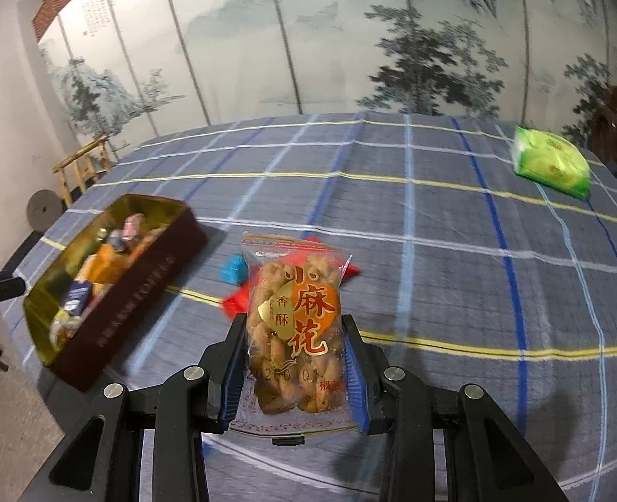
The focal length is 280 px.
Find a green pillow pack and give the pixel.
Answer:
[551, 161]

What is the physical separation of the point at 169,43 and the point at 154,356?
4.680ft

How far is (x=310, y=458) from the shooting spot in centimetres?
13.7

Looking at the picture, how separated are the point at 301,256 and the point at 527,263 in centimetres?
23.6

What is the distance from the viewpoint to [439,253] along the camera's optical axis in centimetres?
23.7

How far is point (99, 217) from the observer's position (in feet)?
1.021

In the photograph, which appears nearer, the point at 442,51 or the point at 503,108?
the point at 442,51

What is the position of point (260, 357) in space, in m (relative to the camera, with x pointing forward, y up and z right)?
(0.095, -0.039, -0.017)

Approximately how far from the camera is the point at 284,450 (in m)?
0.142

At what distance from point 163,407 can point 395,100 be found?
112.1cm

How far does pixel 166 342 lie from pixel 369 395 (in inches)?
8.06

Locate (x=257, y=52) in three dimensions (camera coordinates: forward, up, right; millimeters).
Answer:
(914, 824, -197)

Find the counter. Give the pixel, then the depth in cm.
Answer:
(469, 259), 22.6 cm

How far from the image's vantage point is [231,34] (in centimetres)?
86.1

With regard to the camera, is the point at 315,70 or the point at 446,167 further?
the point at 315,70

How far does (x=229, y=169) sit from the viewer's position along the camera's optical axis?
17.03 inches

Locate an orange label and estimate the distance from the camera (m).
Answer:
[295,327], 0.102 m

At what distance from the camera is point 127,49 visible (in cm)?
97.8

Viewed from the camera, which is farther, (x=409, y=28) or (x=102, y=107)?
(x=102, y=107)

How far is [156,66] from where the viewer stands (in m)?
1.046
